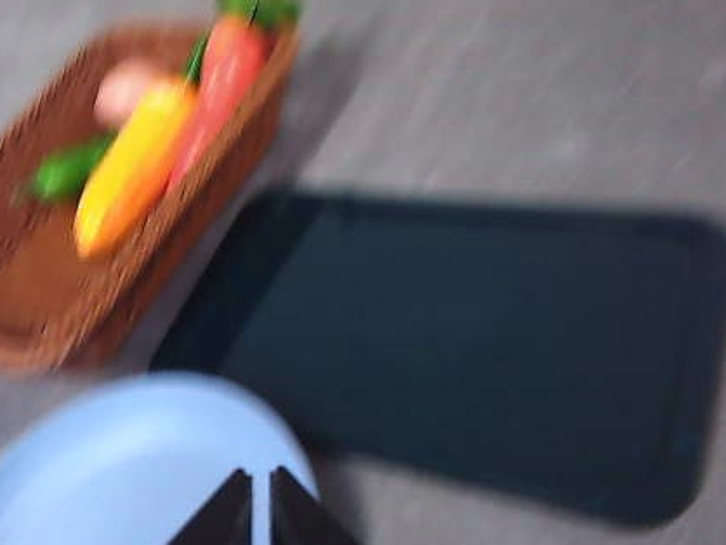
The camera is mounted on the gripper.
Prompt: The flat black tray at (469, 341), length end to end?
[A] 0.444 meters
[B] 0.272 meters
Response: B

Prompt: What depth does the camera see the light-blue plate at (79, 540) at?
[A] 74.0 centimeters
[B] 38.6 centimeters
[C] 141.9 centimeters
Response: B

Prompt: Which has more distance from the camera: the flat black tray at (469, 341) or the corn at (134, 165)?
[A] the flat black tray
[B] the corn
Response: B

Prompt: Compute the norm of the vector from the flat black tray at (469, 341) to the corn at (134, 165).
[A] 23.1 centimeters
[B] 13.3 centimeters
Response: A

